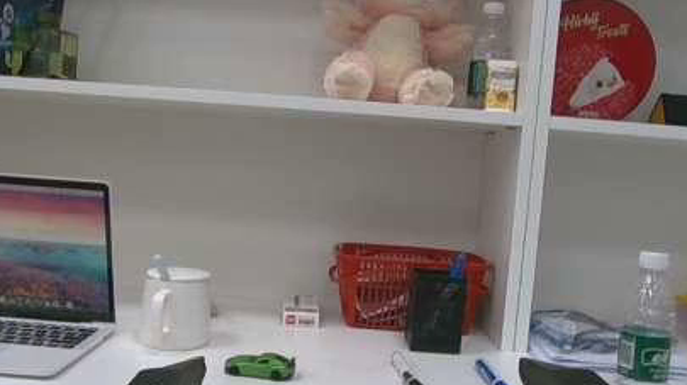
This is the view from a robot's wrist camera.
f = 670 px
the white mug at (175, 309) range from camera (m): 0.842
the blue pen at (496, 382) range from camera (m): 0.788
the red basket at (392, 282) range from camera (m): 1.020
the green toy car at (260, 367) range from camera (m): 0.764
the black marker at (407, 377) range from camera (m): 0.774
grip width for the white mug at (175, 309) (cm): 8.8
